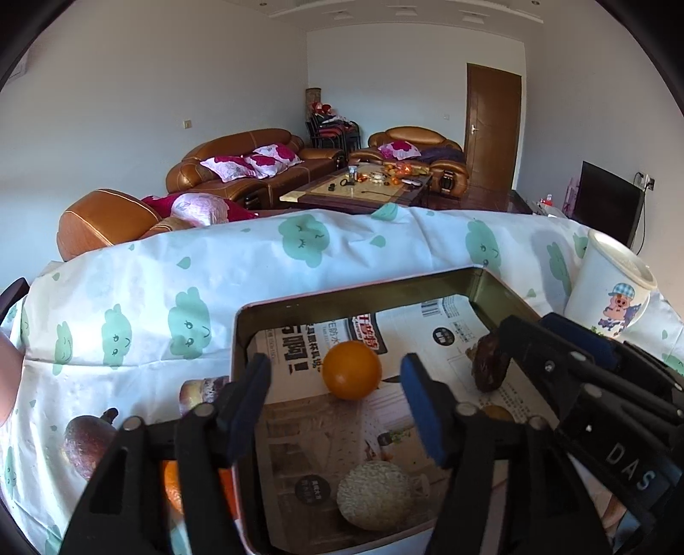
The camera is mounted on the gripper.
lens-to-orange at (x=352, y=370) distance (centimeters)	14.1
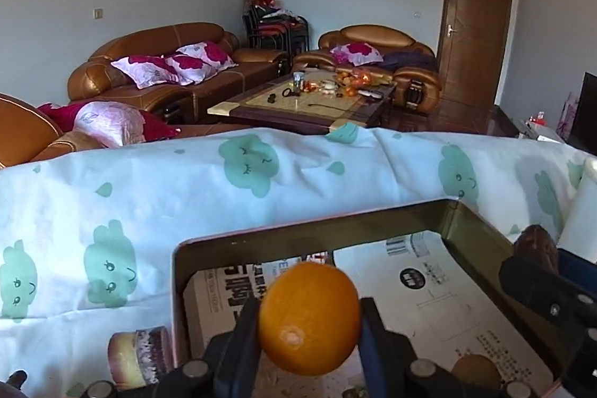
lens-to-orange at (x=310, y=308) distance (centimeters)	9.8
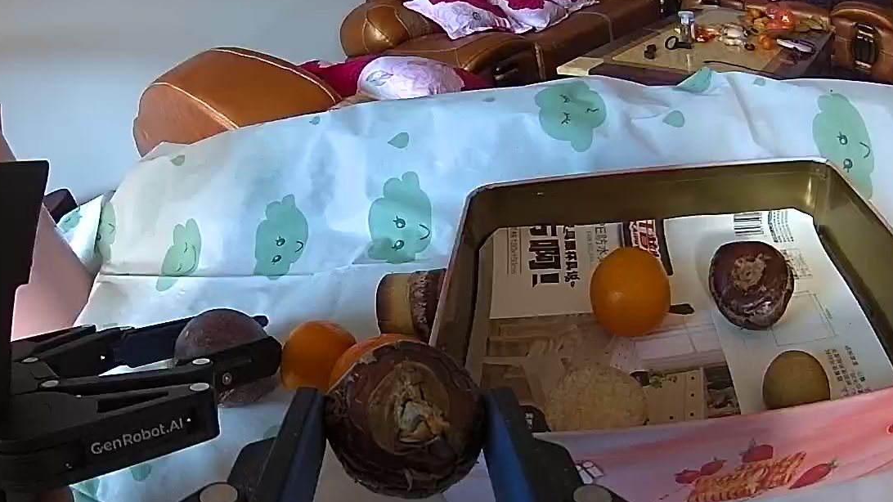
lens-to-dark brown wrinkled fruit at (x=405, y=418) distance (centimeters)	10.6
